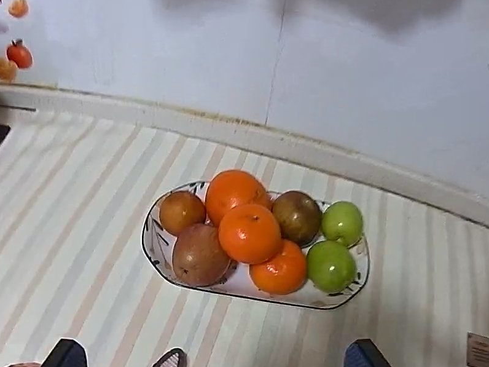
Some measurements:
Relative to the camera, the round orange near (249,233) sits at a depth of 361 millimeters.
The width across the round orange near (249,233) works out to 62 millimeters.
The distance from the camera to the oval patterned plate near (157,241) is 444 millimeters.
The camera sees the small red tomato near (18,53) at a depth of 534 millimeters.
